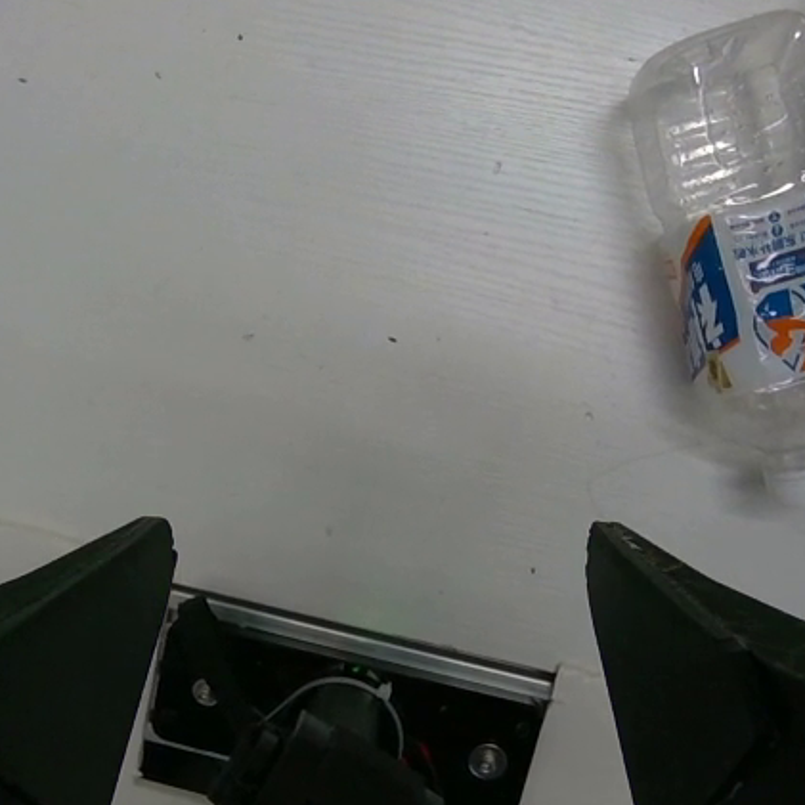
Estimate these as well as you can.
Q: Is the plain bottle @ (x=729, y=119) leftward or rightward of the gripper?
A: With the gripper as reference, the plain bottle @ (x=729, y=119) sits to the right.
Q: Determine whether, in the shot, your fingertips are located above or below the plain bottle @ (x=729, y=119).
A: The fingertips appear below the plain bottle @ (x=729, y=119) in the shot.
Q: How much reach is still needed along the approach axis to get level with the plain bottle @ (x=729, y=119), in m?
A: The approach depth from the fingertips to the plain bottle @ (x=729, y=119) is about 0.202 m.
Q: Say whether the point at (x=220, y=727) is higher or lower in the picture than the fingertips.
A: The point at (x=220, y=727) is lower in the picture.
